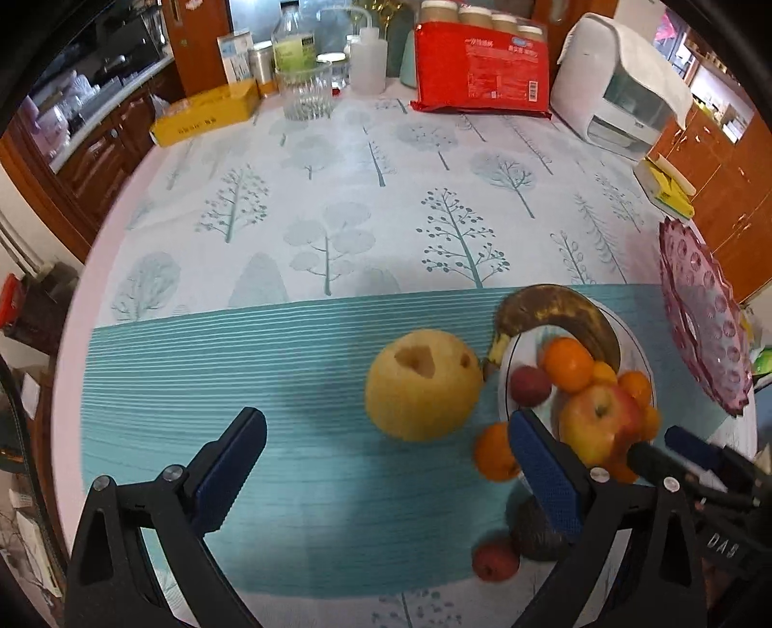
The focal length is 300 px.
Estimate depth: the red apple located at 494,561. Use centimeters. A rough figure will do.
About 14cm from the camera.
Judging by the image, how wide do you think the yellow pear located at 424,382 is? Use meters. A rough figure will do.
It measures about 0.06m.
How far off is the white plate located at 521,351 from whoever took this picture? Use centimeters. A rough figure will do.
22cm or so.
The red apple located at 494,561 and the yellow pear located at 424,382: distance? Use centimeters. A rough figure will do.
Roughly 13cm in a straight line.
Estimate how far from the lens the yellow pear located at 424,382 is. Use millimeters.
154mm or so.
